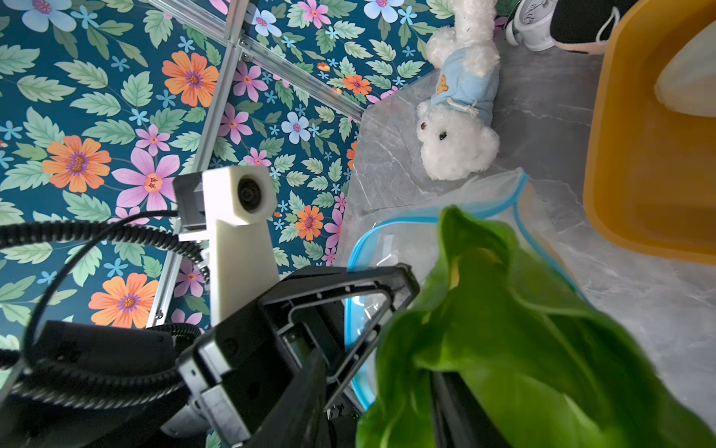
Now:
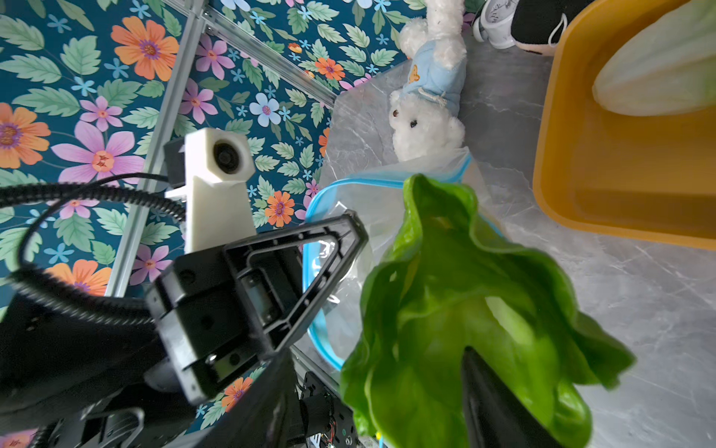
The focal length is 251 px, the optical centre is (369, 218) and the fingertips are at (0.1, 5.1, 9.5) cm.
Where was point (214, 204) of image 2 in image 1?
[238, 248]
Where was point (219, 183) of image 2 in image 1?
[242, 225]
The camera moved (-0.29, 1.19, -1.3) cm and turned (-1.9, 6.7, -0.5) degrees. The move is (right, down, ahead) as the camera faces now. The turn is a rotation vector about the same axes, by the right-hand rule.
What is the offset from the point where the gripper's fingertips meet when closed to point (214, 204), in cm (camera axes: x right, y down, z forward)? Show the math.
Same point in image 1: (238, 248)
Lens distortion: small, but non-square pixels can throw off triangulation
Estimated depth ~ 16.0 cm
Right of the camera = (x - centre x) * depth / focal length = (214 - 369) * 16.0 / 251 = -9.9 cm
Down from the camera = (y - centre y) * depth / focal length = (204 - 218) * 16.0 / 251 = -0.9 cm
Offset = (right, down, depth) - fingertips = (-9.9, -0.9, 16.0) - (0.1, 5.1, 9.5) = (-10.0, -6.0, 6.5) cm
If I closed now, would that point be between the fingertips? no
